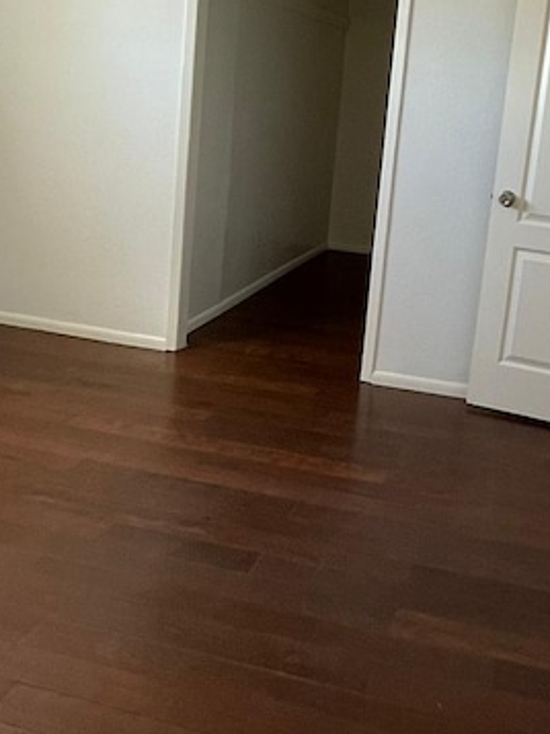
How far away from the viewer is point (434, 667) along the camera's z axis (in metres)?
2.30

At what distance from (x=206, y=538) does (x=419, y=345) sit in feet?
5.65

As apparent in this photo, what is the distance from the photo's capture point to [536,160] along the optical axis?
12.0ft

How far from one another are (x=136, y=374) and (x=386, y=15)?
4.29 metres

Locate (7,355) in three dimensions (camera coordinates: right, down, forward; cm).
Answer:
(-127, -7, 431)

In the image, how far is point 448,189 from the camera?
3.94 m

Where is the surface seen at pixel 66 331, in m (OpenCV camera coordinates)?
(-1.08, -0.21, 4.69)

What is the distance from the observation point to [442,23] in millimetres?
3750

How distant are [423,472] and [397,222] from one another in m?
1.24

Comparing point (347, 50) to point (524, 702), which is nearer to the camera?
point (524, 702)

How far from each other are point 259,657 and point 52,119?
3.09 m

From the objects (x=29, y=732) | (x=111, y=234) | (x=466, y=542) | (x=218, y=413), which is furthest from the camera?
(x=111, y=234)

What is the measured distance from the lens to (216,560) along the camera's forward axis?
2715mm

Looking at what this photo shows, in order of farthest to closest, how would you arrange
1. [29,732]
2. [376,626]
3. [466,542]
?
[466,542] > [376,626] > [29,732]

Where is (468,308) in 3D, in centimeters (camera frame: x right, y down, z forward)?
(89, -28, 405)

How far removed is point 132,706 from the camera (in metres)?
2.11

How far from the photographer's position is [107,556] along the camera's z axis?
2700mm

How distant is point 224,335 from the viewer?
16.0 feet

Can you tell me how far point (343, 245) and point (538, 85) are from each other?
394 cm

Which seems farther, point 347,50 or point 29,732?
point 347,50

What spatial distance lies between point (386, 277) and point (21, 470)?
184cm

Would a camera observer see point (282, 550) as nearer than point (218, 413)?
Yes

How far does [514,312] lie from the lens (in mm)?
3860
